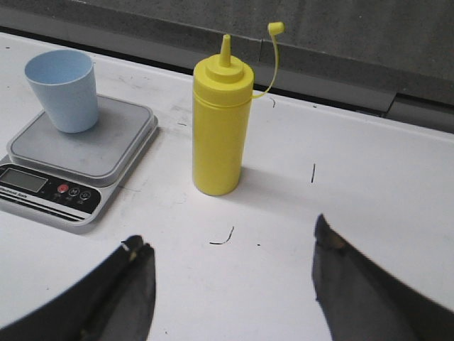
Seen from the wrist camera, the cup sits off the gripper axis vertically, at 0.7 inches up.
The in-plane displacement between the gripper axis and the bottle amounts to 0.3 inches to the left and 0.5 inches up.
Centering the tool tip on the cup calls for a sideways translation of 8.4 inches to the left.
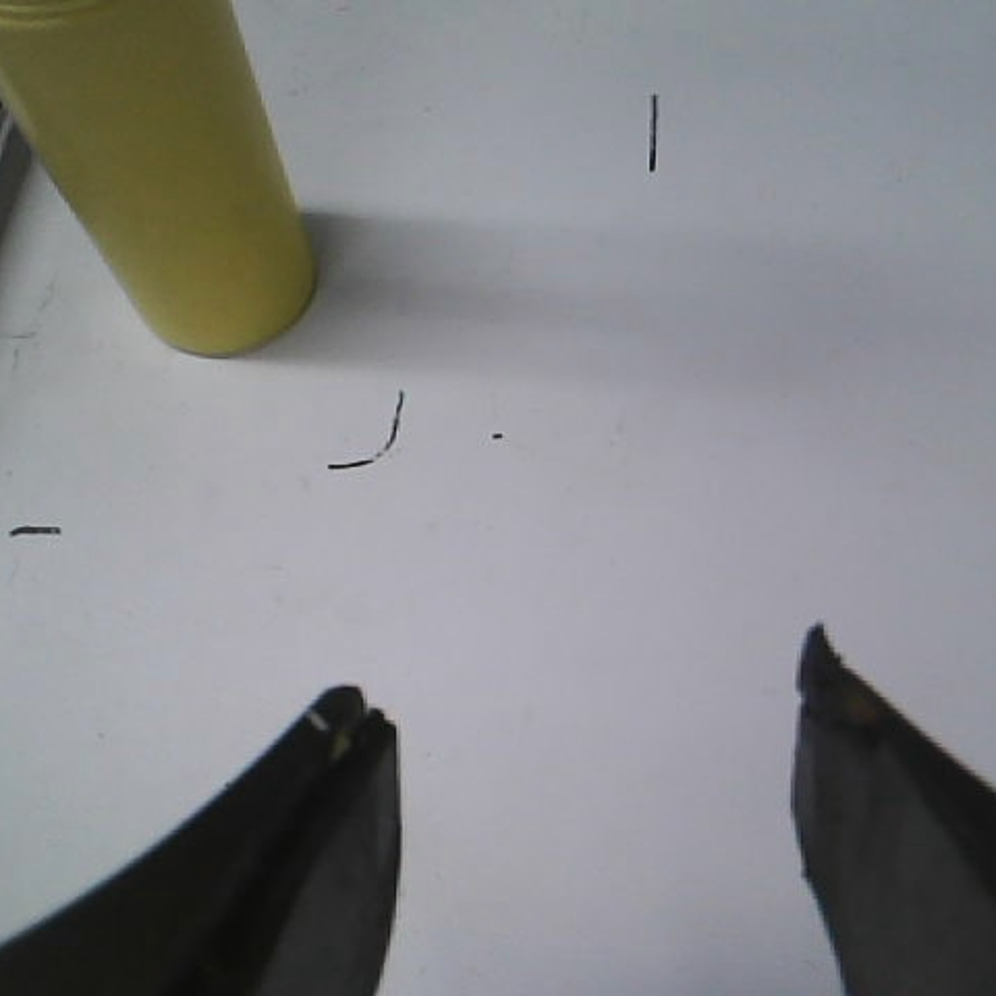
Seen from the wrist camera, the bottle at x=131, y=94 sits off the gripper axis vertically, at 2.7 inches up.
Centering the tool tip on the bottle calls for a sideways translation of 4.3 inches to the left.
